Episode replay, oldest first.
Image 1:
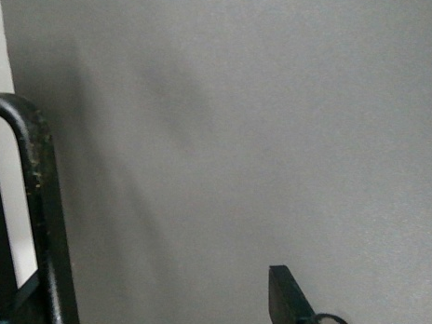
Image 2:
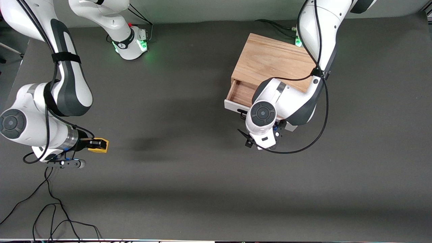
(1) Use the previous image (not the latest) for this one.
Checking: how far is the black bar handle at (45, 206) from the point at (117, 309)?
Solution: 22.3 centimeters
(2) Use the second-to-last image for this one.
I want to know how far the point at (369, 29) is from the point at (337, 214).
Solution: 13.3 centimeters
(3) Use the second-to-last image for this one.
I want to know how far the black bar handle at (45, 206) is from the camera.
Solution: 12.0 centimeters
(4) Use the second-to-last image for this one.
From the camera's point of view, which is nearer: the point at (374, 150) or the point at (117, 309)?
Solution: the point at (374, 150)
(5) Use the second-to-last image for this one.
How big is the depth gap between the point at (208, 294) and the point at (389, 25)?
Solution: 5.1 centimeters
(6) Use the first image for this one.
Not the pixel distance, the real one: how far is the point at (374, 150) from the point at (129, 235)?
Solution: 19.9 centimeters
